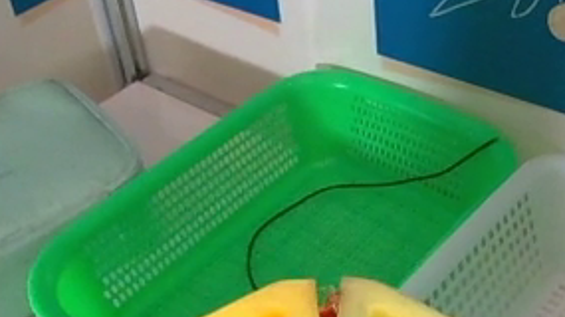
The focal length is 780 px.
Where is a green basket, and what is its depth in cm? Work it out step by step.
Location: (157, 254)
Edges: (38, 260), (505, 139)
Span in the image = √((505 − 38)² + (260 − 139)²) = 482 px
Actual span ≈ 40.0 cm
Distance = focal length × actual span ÷ span in the image = 780 × 40.0 ÷ 482 = 64.7 cm
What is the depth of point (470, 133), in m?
0.703
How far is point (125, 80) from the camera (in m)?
1.050
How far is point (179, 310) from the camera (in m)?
0.672
